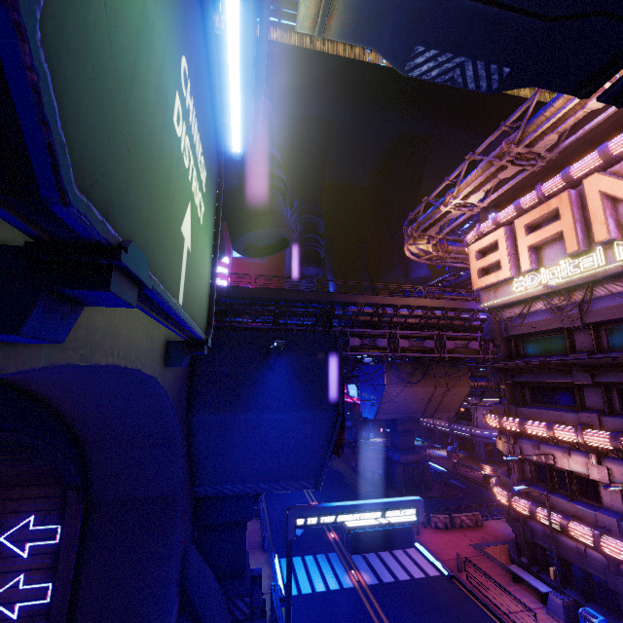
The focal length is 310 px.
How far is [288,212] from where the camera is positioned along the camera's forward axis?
74.2m

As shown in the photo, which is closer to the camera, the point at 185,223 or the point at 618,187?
the point at 185,223

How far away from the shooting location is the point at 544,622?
1553 cm

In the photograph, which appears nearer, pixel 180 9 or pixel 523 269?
pixel 180 9

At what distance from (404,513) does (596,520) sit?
11.5 m

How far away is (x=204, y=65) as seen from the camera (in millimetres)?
5898

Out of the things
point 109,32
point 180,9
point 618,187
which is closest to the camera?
point 109,32

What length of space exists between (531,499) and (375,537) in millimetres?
13589

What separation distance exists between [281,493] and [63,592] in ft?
92.3

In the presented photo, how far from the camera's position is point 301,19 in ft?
11.1

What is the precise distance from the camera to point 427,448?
2148 inches

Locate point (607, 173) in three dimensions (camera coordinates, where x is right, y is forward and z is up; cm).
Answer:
(1393, 1464, 647)

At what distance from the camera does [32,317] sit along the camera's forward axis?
189 cm

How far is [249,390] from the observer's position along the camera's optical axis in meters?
10.3

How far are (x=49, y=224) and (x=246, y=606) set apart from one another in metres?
15.8

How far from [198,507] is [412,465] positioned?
2812 cm

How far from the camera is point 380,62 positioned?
70.4 m

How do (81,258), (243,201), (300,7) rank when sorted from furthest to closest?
1. (243,201)
2. (300,7)
3. (81,258)

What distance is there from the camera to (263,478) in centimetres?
1223

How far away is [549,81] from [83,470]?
42.1ft

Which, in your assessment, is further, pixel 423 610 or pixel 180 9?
pixel 423 610

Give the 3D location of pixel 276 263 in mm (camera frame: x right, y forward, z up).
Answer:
(-8404, 75750, 11718)

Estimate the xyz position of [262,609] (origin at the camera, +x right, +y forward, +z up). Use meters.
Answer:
(-2.03, 12.88, -12.34)
